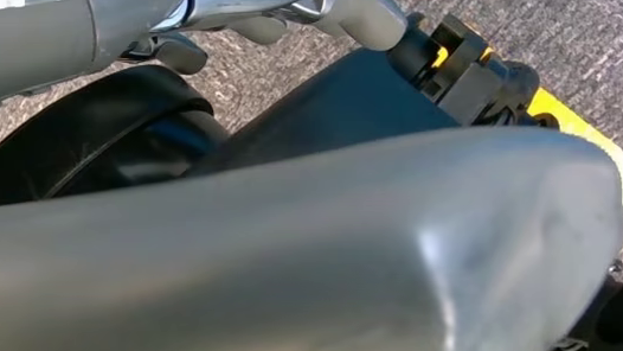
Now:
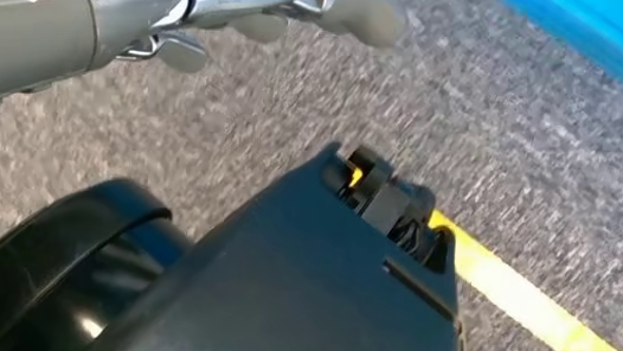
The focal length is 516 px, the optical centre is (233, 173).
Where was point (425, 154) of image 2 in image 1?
[539, 26]
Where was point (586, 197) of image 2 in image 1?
out of view
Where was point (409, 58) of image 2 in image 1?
out of view
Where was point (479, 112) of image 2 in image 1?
out of view
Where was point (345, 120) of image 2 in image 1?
out of view
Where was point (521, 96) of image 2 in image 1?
out of view
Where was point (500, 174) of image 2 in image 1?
out of view
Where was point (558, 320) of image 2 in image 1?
out of view
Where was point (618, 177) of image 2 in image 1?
out of view
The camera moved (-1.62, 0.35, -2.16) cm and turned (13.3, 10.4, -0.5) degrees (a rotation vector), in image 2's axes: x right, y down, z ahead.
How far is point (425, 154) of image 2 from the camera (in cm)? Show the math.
Match in image 1: (539, 26)
Lens distortion: small
With the camera's turn undone = (539, 26) rotated by (-13.3, -10.4, 0.5) degrees = (416, 158)
Parallax in x = 416 - 425 = -9 px, too small to triangulate
Depth ≈ 63.5 cm
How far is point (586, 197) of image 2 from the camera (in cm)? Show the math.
Match in image 1: out of view, so can't triangulate
Depth ≈ 60.9 cm
